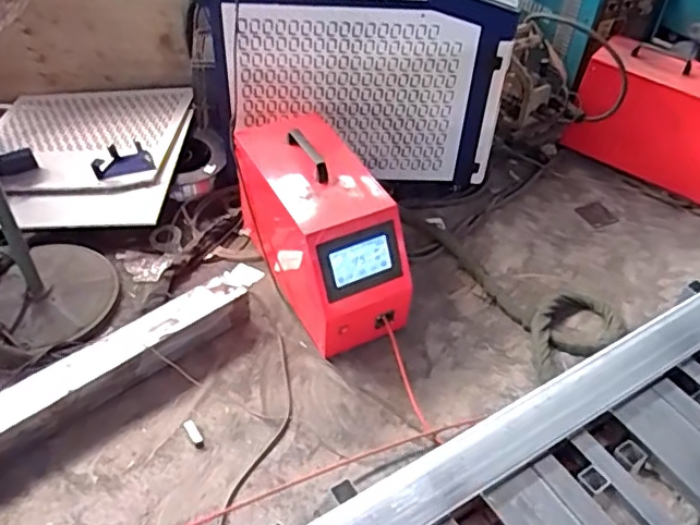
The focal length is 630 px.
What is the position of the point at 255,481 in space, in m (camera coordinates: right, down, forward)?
(-0.208, 0.485, 1.397)

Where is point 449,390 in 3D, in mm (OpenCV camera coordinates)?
(252, 323, 1598)

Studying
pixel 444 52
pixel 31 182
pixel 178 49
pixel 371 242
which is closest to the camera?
pixel 371 242

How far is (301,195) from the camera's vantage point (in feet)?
5.144

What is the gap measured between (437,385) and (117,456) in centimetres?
78.0

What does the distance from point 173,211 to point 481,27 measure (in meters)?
1.065

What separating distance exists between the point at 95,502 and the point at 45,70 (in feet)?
5.285

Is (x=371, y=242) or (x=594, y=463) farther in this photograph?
(x=371, y=242)

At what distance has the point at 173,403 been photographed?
1527 mm

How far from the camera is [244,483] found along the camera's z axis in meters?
1.394

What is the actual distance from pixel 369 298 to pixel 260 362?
0.326m

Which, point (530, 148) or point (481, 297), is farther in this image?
point (530, 148)

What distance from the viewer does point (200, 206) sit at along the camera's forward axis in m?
2.028

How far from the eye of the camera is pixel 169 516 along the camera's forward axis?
134.0 cm

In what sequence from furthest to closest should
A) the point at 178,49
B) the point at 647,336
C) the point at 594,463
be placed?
1. the point at 178,49
2. the point at 647,336
3. the point at 594,463

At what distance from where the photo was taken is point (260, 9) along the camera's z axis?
5.448ft

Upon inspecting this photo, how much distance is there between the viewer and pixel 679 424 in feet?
1.949

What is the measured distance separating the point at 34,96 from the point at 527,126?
1790 millimetres

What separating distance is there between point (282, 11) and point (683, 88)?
4.362ft

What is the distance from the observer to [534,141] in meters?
2.290

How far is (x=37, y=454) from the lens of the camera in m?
1.395

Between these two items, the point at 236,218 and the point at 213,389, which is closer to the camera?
the point at 213,389

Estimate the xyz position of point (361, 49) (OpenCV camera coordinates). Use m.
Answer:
(0.032, -0.599, 1.779)
